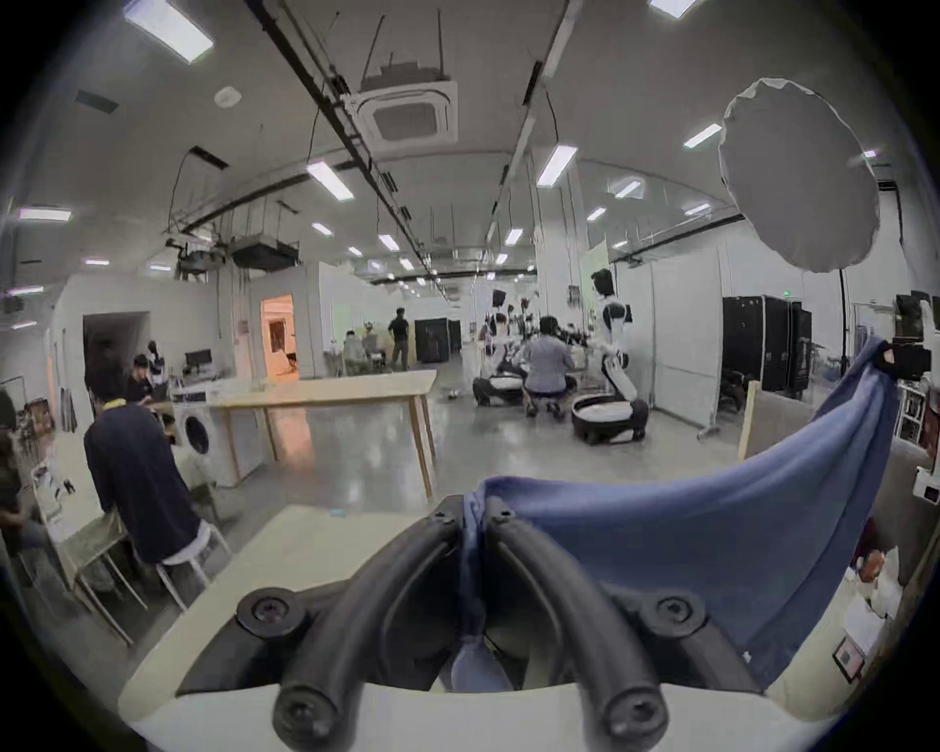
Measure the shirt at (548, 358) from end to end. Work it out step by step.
Real size ≈ 61.7 cm
Edges: (548, 335), (550, 393)
Size in pixels = sqrt((550 - 548)^2 + (393 - 335)^2) = 58 px
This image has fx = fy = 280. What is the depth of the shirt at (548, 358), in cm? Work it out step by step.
Distance = focal length * real size / size in pixels = 280 * 61.7 / 58 = 297.9 cm
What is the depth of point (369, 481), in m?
2.021
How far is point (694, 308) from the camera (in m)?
2.141
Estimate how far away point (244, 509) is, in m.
1.424
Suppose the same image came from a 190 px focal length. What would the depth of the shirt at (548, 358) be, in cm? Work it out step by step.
Distance = focal length * real size / size in pixels = 190 * 61.7 / 58 = 202.1 cm
